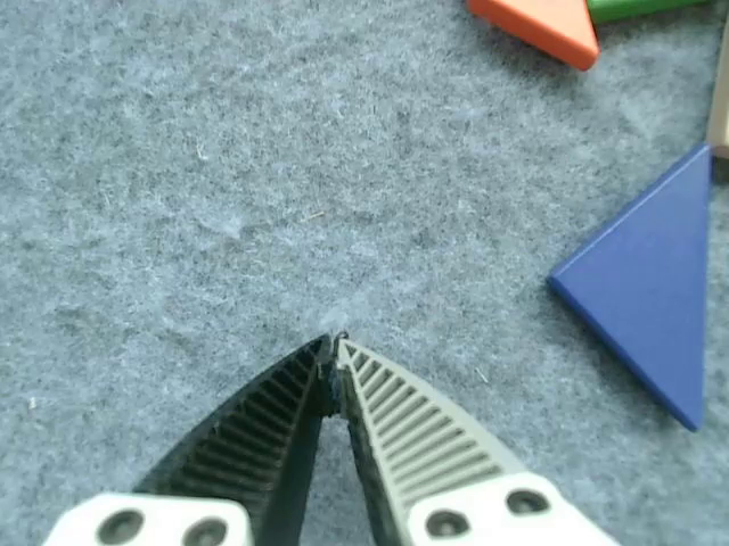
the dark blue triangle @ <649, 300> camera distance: 0.117 m
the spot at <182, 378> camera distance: 0.138 m
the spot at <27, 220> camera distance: 0.145 m
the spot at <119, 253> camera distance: 0.142 m
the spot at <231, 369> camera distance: 0.137 m
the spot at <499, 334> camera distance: 0.129 m
